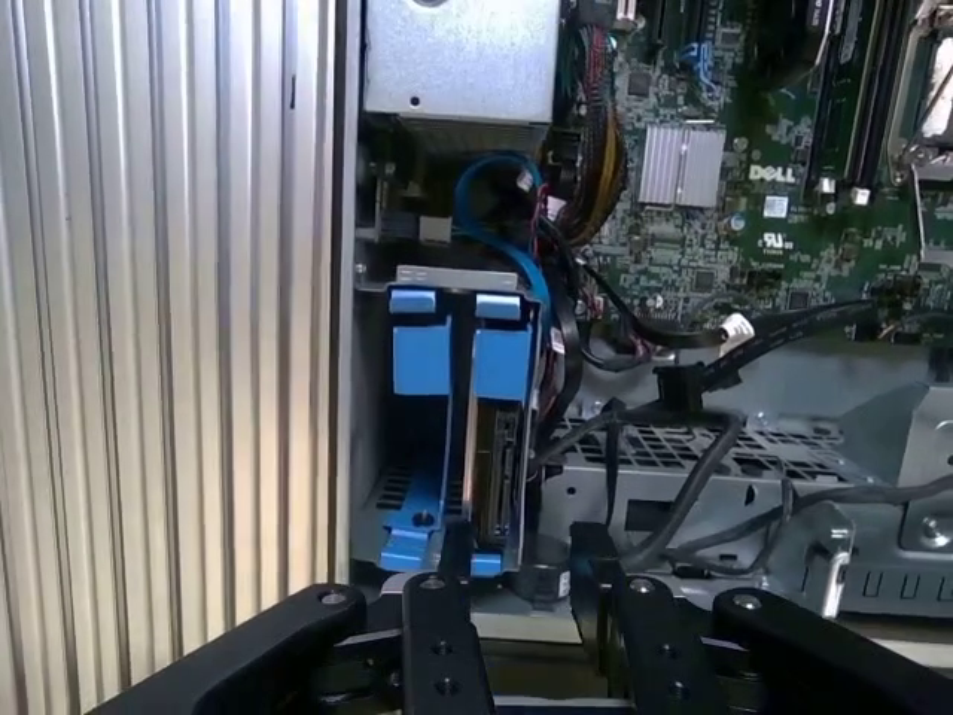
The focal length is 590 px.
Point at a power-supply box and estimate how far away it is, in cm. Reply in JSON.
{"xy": [454, 58], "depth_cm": 19.1}
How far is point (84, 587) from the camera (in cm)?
41.9
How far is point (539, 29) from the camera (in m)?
0.188
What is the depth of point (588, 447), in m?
0.316
